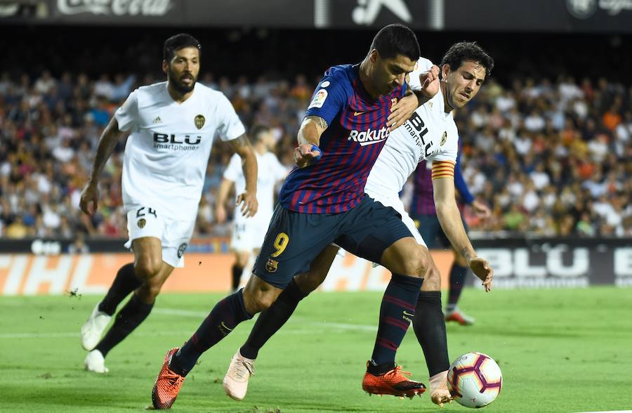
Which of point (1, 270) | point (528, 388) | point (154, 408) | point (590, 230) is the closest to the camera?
point (154, 408)

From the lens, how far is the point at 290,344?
19.2 meters

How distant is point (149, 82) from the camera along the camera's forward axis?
154 feet

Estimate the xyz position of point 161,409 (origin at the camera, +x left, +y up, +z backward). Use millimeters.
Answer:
(901, -1188, -11187)

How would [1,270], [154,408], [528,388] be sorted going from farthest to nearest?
[1,270], [528,388], [154,408]

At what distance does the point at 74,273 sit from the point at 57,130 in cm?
954

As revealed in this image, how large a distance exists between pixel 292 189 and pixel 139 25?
3844 centimetres

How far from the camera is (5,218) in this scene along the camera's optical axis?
124 feet

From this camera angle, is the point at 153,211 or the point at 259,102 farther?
the point at 259,102

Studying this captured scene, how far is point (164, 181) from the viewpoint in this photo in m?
15.0

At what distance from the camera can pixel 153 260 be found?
1436 centimetres

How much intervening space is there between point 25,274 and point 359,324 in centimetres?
1182

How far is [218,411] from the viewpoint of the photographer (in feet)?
36.9

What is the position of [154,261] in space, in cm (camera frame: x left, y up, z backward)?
(121, -41, -1437)

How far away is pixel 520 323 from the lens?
78.4 ft

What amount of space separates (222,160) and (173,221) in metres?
28.3

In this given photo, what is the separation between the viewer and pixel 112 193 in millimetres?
39344

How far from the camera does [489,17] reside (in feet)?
153

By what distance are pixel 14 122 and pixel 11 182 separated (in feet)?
12.2

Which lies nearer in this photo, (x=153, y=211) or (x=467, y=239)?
(x=467, y=239)

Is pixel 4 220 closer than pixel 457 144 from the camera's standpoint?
No

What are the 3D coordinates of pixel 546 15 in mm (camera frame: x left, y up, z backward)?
(-5655, 4674, -46937)

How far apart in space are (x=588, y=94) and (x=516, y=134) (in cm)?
456
